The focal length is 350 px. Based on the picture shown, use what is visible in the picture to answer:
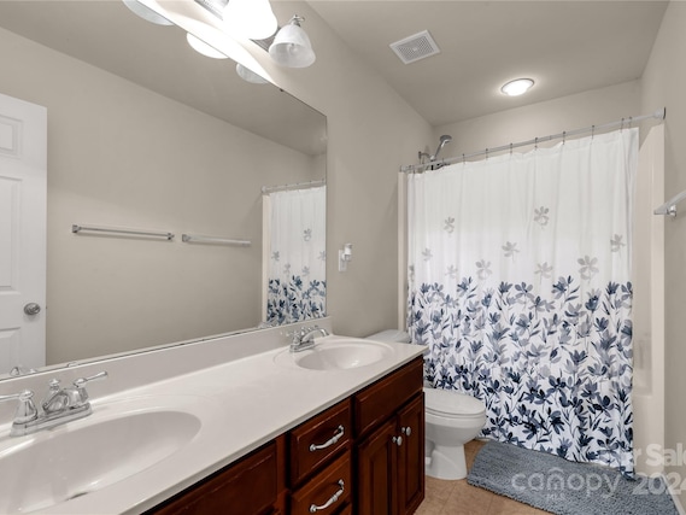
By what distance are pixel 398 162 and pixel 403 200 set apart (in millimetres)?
306

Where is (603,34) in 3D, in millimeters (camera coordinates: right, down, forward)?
(1543, -1324, 2079)

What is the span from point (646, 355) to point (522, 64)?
78.5 inches

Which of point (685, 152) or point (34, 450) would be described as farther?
point (685, 152)

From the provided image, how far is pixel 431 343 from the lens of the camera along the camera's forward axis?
8.12 ft

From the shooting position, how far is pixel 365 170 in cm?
230

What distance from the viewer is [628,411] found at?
190cm

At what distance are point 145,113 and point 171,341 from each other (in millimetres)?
759

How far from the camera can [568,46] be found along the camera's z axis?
218 cm

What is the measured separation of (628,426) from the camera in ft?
6.23

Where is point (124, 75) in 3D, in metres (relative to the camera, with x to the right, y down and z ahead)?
(-0.68, -0.57, 1.07)

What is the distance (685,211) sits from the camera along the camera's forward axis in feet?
5.10

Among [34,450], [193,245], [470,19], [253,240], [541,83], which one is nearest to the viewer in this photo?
[34,450]

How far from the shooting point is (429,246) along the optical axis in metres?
2.50

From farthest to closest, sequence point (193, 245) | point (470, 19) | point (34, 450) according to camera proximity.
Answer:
point (470, 19)
point (193, 245)
point (34, 450)

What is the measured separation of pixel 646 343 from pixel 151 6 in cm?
296

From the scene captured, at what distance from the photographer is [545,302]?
2.09 metres

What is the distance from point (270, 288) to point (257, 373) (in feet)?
1.45

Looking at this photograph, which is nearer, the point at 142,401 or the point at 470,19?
the point at 142,401

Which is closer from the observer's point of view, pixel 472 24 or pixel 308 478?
pixel 308 478

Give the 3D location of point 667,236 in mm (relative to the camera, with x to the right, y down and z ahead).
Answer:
(1707, -108, 1851)

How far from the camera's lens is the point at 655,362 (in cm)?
195

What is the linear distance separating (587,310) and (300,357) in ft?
5.40
